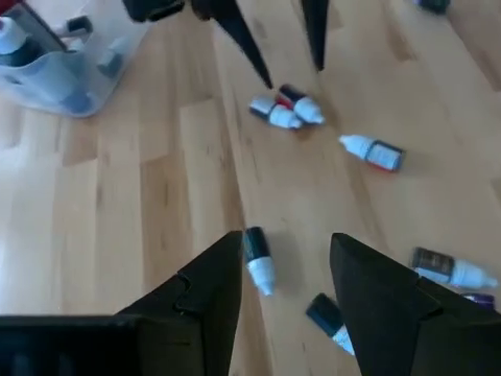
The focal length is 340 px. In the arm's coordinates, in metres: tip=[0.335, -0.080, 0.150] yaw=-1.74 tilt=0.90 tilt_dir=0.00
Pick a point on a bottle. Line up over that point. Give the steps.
Bottle: at (437, 266)
Spot straight below the gripper: (318, 320)
Gap right in the picture ≈ 0.078 m
Gap up in the picture ≈ 0.029 m
Picture right, in the arm's axes = (cos(yaw), sin(yaw)) = (cos(-1.74), sin(-1.74)) = (-0.168, -0.986)
Picture up, in the arm's axes = (-sin(yaw), cos(yaw)) = (0.986, -0.168)
Move = gap right * picture right + gap up * picture up = 0.078 * (-0.168, -0.986) + 0.029 * (0.986, -0.168) = (0.015, -0.082) m
New position = tip + move = (0.335, -0.080) + (0.015, -0.082) = (0.350, -0.162) m
Distance to move = sqrt(0.015^2 + (-0.082)^2) = 0.083 m
Lined up before moving (within 0.02 m)? 0.083 >= 0.02, so no
